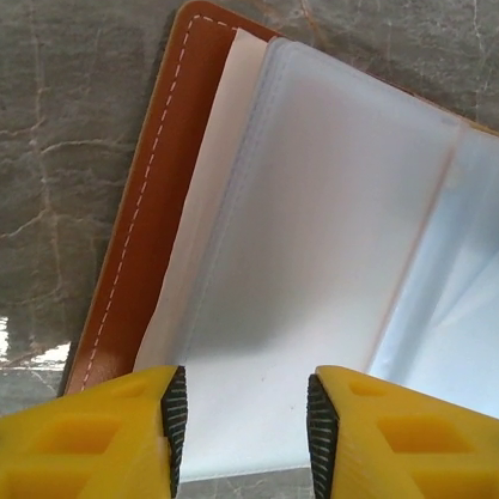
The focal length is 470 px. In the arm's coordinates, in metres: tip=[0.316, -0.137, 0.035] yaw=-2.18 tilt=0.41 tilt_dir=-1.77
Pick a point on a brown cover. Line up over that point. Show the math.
Brown cover: at (205, 26)
Where the gripper would land: (218, 342)
Gap right in the image ≈ 0.002 m
Gap up in the image ≈ 0.069 m
Image right, in the arm's axes = (cos(yaw), sin(yaw)) = (cos(-2.18), sin(-2.18)) = (-0.572, -0.820)
Image up, in the arm's axes = (-sin(yaw), cos(yaw)) = (0.820, -0.572)
Move = gap right × image right + gap up × image up = 0.002 × (-0.572, -0.820) + 0.069 × (0.820, -0.572) = (0.055, -0.041) m
Target = tip + move = (0.316, -0.137) + (0.055, -0.041) = (0.371, -0.178) m
Distance to move = √(0.055² + (-0.041)²) = 0.069 m
Already lined up (within 0.02 m)? 0.069 ≥ 0.02, so no
